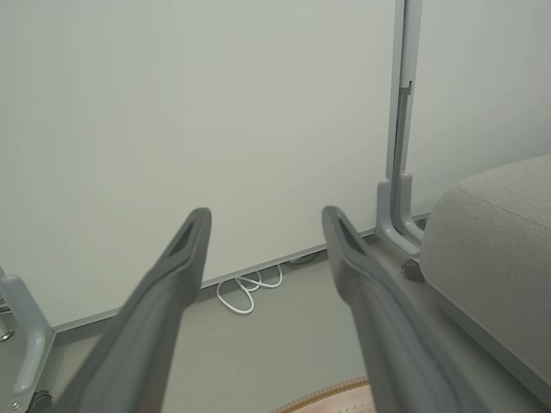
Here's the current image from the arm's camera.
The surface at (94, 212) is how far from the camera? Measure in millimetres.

617mm

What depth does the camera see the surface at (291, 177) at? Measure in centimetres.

74.5cm

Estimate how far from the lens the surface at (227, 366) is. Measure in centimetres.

64.8cm

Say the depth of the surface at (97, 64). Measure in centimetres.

51.4cm

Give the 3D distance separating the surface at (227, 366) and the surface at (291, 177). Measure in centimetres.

46.1cm

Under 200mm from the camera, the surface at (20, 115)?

nope

